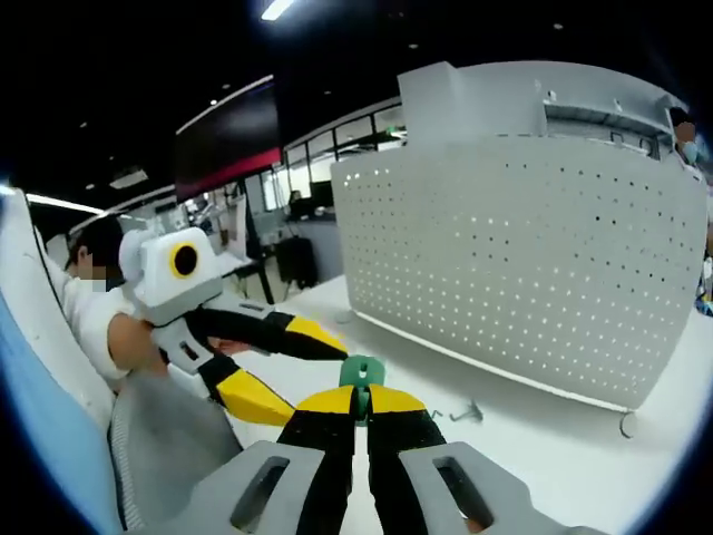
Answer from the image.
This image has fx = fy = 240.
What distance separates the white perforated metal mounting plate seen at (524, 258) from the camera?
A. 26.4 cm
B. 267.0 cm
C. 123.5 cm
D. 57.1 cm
A
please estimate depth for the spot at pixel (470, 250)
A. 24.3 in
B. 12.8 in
B
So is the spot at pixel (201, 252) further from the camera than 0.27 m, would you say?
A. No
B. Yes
A
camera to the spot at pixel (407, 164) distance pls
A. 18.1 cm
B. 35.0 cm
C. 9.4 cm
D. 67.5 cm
B
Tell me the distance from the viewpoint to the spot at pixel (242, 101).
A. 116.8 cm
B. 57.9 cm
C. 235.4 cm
B
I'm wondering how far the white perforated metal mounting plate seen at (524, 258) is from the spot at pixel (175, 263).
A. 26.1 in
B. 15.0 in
B
